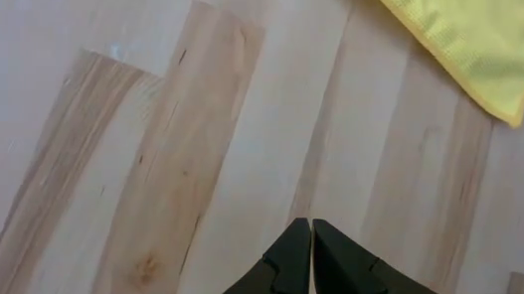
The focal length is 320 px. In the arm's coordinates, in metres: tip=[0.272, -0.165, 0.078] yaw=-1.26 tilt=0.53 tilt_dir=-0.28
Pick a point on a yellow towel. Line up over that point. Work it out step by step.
Yellow towel: at (487, 33)
Where the gripper would land: (258, 220)
Error right in the image ≈ 0.160 m
Error up in the image ≈ 0.128 m
Image right, in the arm's axes = (cos(yaw), sin(yaw)) = (cos(-1.26), sin(-1.26)) = (0.306, -0.952)
Image up, in the arm's axes = (-sin(yaw), cos(yaw)) = (0.952, 0.306)
Move = error right × image right + error up × image up = 0.160 × (0.306, -0.952) + 0.128 × (0.952, 0.306) = (0.171, -0.113) m
Target = tip + move = (0.272, -0.165) + (0.171, -0.113) = (0.443, -0.278) m
Length of the move = √(0.171² + (-0.113)²) = 0.205 m
Lined up before the move (within 0.02 m)? 0.205 ≥ 0.02, so no
